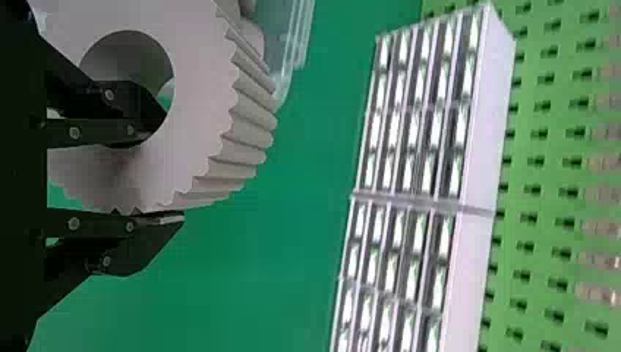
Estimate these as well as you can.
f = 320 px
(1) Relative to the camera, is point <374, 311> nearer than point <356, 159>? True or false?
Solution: true
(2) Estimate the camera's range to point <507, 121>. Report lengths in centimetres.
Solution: about 59.4cm
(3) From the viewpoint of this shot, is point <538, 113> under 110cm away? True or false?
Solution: true
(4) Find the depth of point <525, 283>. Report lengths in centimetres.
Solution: about 53.5cm
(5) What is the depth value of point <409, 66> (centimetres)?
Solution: about 58.7cm
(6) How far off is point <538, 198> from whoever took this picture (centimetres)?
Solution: about 54.0cm
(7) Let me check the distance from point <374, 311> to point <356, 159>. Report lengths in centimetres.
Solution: about 29.1cm
